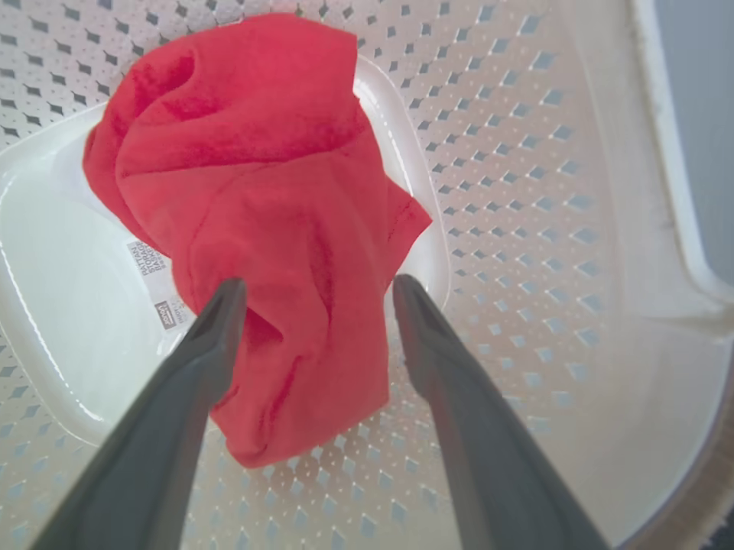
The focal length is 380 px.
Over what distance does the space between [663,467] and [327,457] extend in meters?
0.127

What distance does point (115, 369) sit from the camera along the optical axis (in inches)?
8.60

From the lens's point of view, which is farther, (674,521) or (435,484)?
(435,484)

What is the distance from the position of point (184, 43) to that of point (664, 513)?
244 mm

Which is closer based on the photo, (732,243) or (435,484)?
(435,484)

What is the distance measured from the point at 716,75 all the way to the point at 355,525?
35.5cm

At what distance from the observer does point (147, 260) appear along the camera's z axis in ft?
0.685

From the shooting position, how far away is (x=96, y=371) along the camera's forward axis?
21.3 cm

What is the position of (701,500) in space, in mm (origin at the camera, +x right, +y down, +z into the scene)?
(96, 65, 114)

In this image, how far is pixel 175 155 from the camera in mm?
150

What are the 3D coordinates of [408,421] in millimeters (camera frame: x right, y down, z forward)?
(19, 71, 188)

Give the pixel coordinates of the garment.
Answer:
(255, 176)

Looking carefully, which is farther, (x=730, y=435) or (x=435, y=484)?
(x=435, y=484)

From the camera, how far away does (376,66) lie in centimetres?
21.0

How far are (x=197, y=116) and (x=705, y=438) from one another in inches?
8.40

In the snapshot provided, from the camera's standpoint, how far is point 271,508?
0.534ft

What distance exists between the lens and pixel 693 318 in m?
0.128

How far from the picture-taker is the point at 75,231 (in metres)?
0.201
